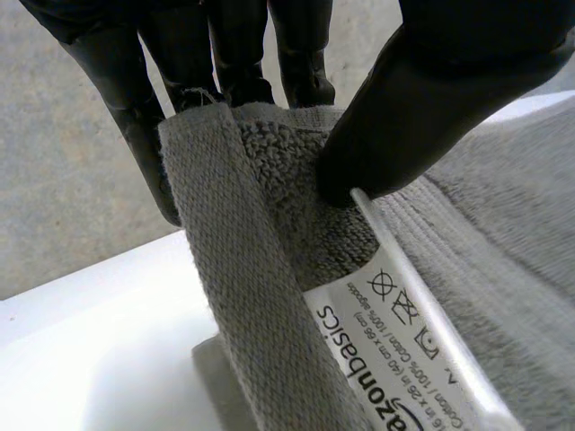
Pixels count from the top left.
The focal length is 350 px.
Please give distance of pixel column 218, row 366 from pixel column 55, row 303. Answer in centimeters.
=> 25.5 cm
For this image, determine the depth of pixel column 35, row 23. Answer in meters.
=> 0.410 m
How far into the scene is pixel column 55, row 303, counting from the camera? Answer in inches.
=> 14.3 in
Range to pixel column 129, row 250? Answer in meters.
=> 0.489 m
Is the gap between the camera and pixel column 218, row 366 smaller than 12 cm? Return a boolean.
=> false
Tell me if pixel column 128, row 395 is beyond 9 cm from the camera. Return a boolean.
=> true
